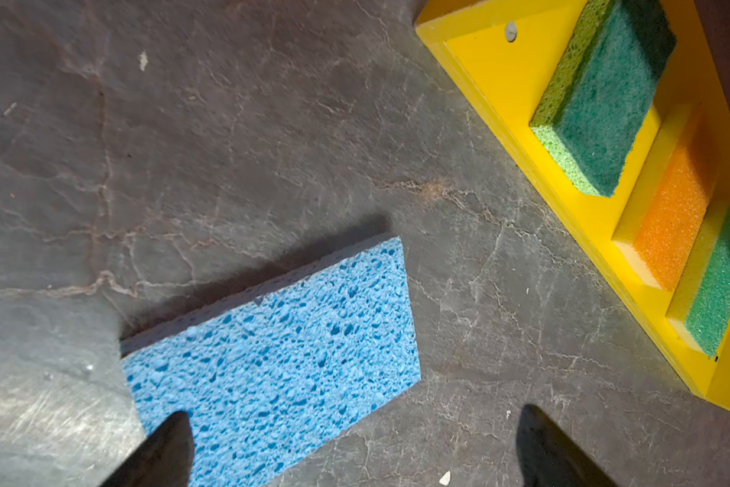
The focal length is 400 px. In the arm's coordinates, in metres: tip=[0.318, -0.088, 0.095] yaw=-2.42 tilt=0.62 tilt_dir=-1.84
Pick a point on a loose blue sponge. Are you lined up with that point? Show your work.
Loose blue sponge: at (277, 341)
Where the gripper would land if it went straight down: (254, 318)
Offset right in the image ≈ 0.010 m
Offset up in the image ≈ -0.011 m
Image right, in the arm's axes = (cos(yaw), sin(yaw)) = (cos(-2.42), sin(-2.42)) = (-0.751, -0.661)
Image up, in the arm's axes = (-sin(yaw), cos(yaw)) = (0.661, -0.751)
Move = offset right * image right + offset up * image up = 0.010 * (-0.751, -0.661) + (-0.011) * (0.661, -0.751) = (-0.015, 0.002) m
New position = tip + move = (0.318, -0.088) + (-0.015, 0.002) = (0.303, -0.086) m
Length of the move = sqrt((-0.015)^2 + 0.002^2) = 0.015 m
Lined up (within 0.02 m)? 0.015 < 0.02, so yes
